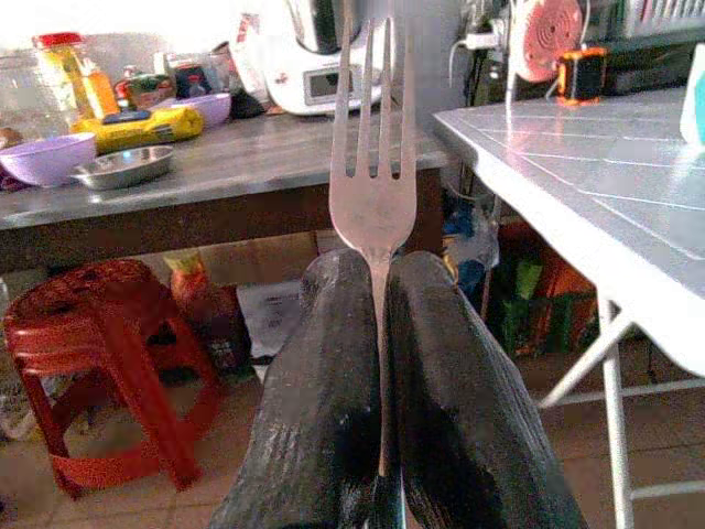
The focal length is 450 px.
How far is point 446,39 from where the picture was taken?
1.144m

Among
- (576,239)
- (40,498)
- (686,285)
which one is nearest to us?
(686,285)

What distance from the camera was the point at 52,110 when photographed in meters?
1.125

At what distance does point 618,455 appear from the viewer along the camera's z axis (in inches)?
28.60

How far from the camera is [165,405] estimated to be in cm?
94.8

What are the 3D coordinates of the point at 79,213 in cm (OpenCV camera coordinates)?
(-37.2, -6.2, 60.1)

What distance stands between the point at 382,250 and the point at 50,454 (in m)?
1.162

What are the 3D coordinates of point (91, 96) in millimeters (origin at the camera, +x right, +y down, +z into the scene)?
(-585, -362, 989)

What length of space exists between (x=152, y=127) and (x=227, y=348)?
671mm

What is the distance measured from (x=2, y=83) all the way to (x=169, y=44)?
41.7 centimetres

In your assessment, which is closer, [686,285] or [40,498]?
[686,285]

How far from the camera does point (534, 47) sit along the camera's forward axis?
0.799 meters

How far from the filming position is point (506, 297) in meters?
1.107

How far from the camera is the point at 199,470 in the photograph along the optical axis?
1041mm

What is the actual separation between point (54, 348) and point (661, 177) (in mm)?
1004

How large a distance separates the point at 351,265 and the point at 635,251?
0.291 meters

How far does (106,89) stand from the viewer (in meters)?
0.993

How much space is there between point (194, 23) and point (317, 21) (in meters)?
0.413

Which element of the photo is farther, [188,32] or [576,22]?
[188,32]

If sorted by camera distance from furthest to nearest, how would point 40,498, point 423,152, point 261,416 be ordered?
1. point 40,498
2. point 423,152
3. point 261,416

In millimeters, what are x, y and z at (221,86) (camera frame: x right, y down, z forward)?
(-337, -440, 1135)

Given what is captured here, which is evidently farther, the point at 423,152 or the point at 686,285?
the point at 423,152

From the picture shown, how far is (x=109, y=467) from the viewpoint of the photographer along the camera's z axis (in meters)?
0.950
